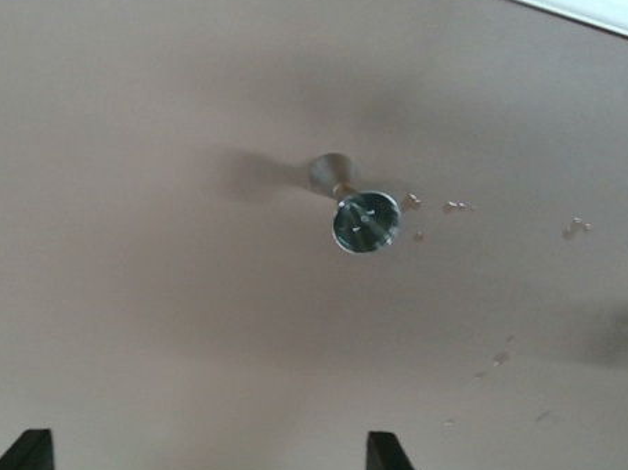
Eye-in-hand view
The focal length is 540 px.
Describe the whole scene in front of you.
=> You are looking down at a smooth, pale greyish-beige surface with a shiny metal, double-flared object near the middle and scattered clear droplets, mostly to its right. Soft shadows fall across the surface, and the edge of something white shows in the top right corner. Two dark tips of your gripper poke in at the bottom.
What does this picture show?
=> A shiny metal object with two flared ends, like a jigger, is on a plain pale surface with a few droplets of liquid nearby.
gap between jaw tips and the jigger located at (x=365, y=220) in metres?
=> 0.243
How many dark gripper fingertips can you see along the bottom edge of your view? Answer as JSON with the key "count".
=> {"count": 2}
